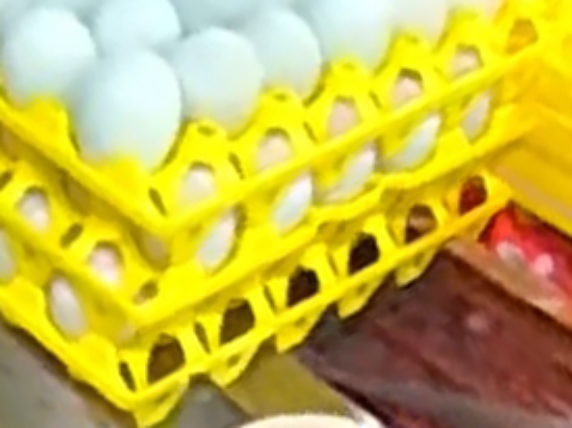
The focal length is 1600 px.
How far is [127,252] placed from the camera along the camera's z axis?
69.4 cm

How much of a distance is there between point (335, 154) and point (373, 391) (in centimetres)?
24.2

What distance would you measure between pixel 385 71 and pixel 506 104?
3.79 inches

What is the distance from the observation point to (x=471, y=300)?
89.5 cm

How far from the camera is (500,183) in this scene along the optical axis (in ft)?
2.977

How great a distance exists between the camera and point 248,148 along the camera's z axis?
0.708 metres

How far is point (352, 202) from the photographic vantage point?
77.4 cm

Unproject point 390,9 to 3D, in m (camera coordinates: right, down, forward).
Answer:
(0.050, -0.099, 0.783)

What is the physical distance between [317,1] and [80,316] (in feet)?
0.622

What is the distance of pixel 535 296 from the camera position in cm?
85.7

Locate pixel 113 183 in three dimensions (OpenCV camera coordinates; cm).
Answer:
(-6.9, -1.2, 63.9)

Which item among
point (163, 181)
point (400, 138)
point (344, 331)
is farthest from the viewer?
point (344, 331)

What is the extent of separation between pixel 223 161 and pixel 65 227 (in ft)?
0.252

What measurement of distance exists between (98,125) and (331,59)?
5.50 inches

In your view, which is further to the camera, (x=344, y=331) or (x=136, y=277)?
(x=344, y=331)

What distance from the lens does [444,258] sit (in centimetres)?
86.9

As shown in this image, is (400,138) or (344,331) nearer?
(400,138)

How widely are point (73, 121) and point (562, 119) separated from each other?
31.5 centimetres

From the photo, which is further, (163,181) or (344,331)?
(344,331)

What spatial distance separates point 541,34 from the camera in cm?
85.9

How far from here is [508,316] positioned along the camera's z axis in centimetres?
89.1

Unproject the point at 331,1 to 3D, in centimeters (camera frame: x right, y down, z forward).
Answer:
(2.2, -10.2, 76.8)

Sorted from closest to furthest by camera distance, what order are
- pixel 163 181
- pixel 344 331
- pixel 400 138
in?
pixel 163 181 < pixel 400 138 < pixel 344 331
